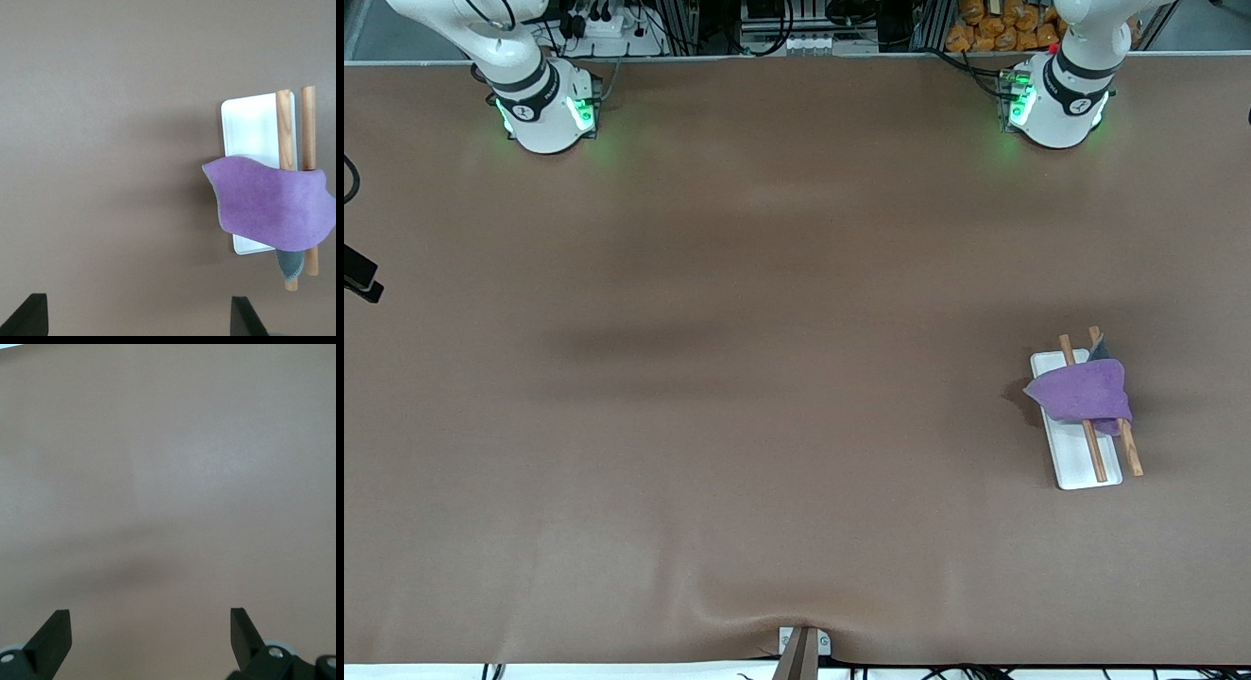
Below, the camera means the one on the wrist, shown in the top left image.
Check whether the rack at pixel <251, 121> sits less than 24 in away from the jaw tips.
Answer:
yes
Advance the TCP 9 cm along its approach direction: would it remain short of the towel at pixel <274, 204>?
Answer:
yes
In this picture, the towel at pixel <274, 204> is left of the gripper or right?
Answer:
right
